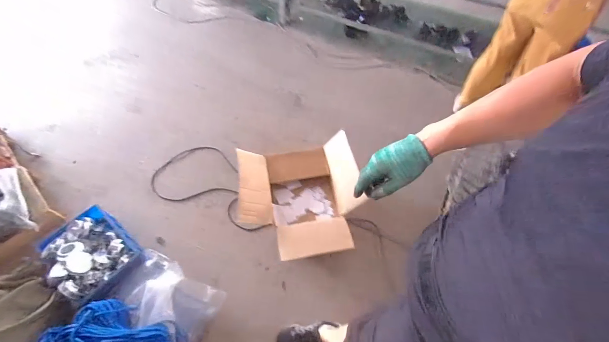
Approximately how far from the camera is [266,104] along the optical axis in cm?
222.2

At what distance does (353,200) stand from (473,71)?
116.5 centimetres

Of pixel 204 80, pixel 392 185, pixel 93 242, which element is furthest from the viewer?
pixel 204 80

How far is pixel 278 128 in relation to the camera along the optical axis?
216.5 cm

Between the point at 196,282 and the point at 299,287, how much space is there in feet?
1.532

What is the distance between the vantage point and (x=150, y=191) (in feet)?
5.201

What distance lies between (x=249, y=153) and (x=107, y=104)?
50.35 inches

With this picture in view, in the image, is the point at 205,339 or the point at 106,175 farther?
the point at 106,175

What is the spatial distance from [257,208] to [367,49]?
1747 millimetres

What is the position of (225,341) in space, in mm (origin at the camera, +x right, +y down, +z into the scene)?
(-330, 713, 1132)

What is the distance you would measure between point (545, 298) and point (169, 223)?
1565 mm

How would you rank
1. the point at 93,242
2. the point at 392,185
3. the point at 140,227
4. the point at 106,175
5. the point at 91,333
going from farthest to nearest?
1. the point at 106,175
2. the point at 140,227
3. the point at 93,242
4. the point at 91,333
5. the point at 392,185

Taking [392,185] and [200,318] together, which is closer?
[392,185]

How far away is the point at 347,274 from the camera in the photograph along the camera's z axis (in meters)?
1.314

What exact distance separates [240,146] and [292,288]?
104.0 centimetres

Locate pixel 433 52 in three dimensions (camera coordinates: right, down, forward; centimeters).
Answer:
(107.4, -99.0, 226.6)

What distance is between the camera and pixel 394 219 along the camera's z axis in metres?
1.485

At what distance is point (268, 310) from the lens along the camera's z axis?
4.018ft

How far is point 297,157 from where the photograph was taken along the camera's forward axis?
5.113 ft

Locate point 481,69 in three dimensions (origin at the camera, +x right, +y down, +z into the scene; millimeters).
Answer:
(1058, -610, 1628)

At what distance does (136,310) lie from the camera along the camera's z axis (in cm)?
111.0

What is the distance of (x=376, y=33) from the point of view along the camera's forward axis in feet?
7.657
